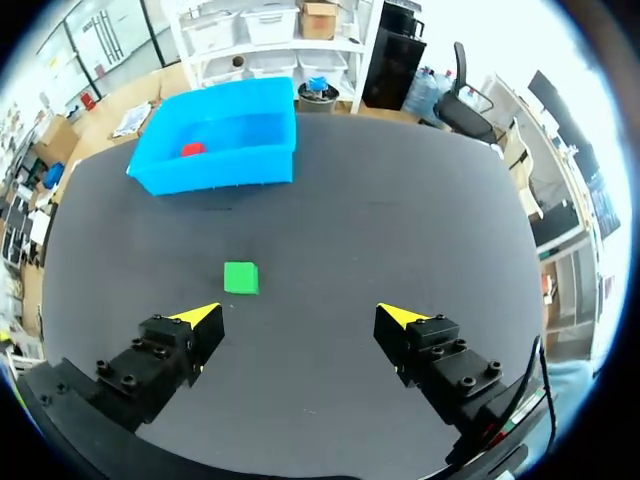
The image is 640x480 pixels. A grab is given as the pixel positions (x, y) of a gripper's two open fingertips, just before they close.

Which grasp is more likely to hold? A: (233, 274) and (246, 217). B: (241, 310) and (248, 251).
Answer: B

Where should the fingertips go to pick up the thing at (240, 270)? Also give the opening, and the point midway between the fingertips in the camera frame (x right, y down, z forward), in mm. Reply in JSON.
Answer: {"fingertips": [[222, 280], [267, 281]], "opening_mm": 51, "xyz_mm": [-68, 51, 215]}

